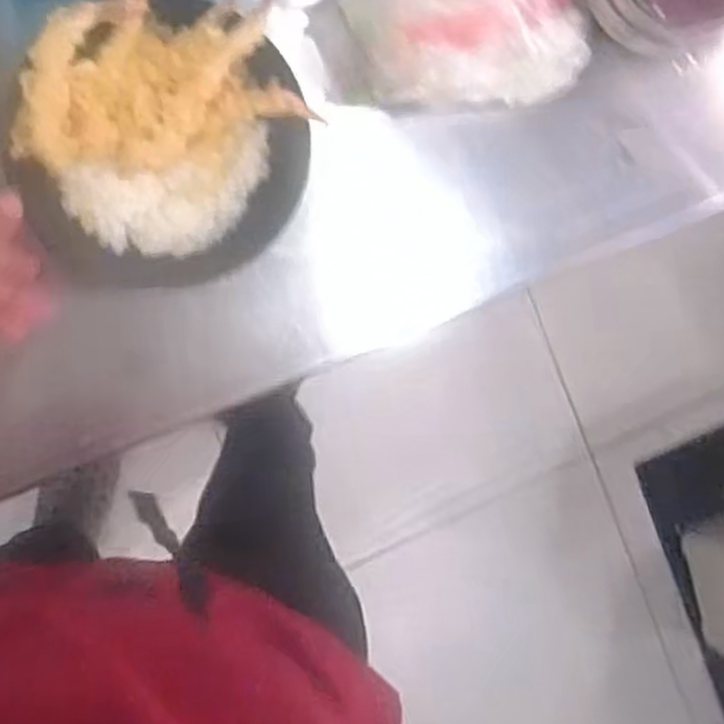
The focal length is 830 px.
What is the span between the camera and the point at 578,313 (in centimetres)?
149.2

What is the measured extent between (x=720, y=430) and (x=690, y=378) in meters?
0.11

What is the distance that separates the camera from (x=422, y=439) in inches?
58.64

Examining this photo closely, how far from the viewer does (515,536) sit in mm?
1542

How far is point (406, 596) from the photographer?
151.6cm

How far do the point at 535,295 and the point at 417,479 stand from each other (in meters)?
0.37

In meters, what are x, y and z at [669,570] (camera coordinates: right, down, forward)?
(0.512, 0.334, 1.585)

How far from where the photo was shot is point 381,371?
1447 millimetres

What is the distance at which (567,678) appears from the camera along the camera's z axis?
1564 millimetres

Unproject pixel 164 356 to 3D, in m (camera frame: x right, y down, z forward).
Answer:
(-0.135, -0.007, 0.560)

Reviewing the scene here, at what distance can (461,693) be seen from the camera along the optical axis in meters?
1.54

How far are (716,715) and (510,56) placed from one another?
4.611 feet

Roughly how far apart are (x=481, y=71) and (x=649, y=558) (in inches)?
47.76

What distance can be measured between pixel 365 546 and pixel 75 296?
3.431 ft

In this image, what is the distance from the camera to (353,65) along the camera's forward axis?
58.3 cm

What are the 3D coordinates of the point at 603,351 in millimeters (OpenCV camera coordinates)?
(407, -34, 1513)

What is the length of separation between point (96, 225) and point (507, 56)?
11.58 inches

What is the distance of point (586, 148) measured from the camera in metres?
0.67
